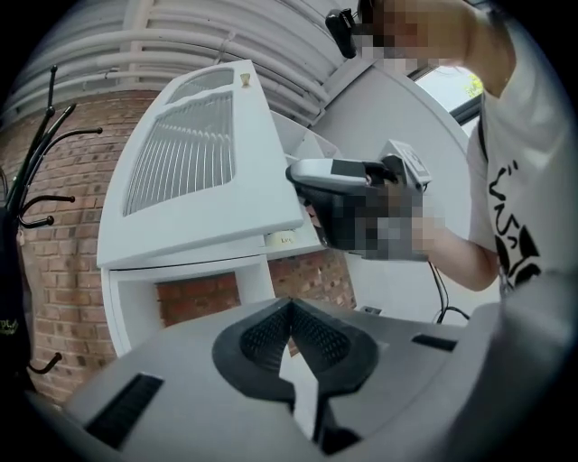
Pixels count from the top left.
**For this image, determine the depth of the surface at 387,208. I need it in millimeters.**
About 127 millimeters.

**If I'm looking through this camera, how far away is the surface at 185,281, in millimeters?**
About 392 millimeters.

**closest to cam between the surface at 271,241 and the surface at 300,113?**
The surface at 271,241.

